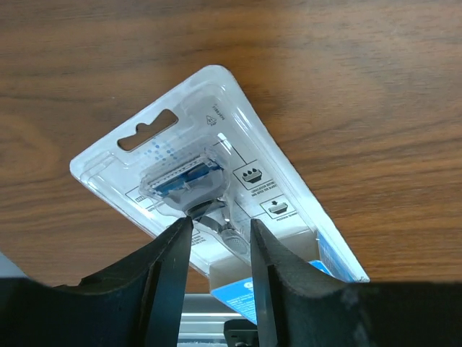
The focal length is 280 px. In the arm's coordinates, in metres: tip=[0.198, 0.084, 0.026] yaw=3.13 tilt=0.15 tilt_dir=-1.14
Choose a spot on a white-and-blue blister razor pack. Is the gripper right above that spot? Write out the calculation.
White-and-blue blister razor pack: at (214, 168)
Where the gripper would land: (220, 219)
Offset right in the image: about -0.003 m
Offset up in the image: about 0.028 m
Image right, in the arm's axes = (cos(yaw), sin(yaw)) = (cos(3.13), sin(3.13)) = (-1.000, 0.012)
Image up, in the arm's axes = (-sin(yaw), cos(yaw)) = (-0.012, -1.000)
Move = offset right * image right + offset up * image up = -0.003 * (-1.000, 0.012) + 0.028 * (-0.012, -1.000) = (0.003, -0.028) m
Target = tip + move = (0.198, 0.084) + (0.003, -0.028) = (0.201, 0.056) m
Length of the move = sqrt(0.003^2 + (-0.028)^2) = 0.028 m
Lined up (within 0.02 m)? 0.028 >= 0.02, so no
